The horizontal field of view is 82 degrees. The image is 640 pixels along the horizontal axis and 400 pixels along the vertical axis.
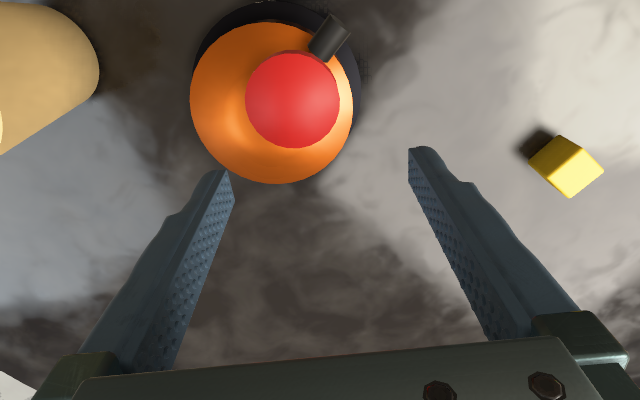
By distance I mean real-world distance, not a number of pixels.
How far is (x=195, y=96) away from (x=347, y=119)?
78 millimetres

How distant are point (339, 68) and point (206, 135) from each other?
0.252 ft

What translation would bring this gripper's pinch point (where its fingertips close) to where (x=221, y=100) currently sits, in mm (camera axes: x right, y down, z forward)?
(-47, -37, 11)

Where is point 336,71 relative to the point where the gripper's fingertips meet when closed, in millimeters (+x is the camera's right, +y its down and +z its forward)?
(9, -52, 12)

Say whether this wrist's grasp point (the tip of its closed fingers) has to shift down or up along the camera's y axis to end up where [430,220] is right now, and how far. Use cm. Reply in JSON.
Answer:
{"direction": "down", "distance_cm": 1.9}

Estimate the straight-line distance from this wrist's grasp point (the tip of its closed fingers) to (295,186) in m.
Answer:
0.103

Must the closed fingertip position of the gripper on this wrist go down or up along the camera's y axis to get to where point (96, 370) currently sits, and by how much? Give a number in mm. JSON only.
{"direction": "down", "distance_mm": 45}

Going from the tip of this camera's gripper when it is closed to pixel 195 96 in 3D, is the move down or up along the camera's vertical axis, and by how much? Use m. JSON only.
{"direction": "up", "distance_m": 0.041}

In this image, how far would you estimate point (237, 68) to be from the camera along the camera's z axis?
17.3 centimetres

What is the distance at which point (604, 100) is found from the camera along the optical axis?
0.242m

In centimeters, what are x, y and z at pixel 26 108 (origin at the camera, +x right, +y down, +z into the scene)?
(-13.0, -4.0, 16.3)

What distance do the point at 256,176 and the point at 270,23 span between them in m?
0.079

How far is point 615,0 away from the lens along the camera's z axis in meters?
0.213

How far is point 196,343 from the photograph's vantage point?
0.350 meters

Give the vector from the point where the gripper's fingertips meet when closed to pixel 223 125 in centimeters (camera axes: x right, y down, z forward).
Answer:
(-4.8, -2.6, 1.7)

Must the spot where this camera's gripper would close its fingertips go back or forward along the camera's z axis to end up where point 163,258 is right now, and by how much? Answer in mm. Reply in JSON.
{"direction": "back", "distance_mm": 59}

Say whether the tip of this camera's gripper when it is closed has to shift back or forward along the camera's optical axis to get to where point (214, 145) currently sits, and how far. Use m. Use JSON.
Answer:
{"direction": "forward", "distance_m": 0.029}

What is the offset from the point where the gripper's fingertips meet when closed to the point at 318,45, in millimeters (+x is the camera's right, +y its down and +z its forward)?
(0, -56, -8)

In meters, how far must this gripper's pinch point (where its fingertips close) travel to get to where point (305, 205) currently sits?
0.111

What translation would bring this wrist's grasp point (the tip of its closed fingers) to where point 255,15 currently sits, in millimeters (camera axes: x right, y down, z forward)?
(-34, -87, 28)
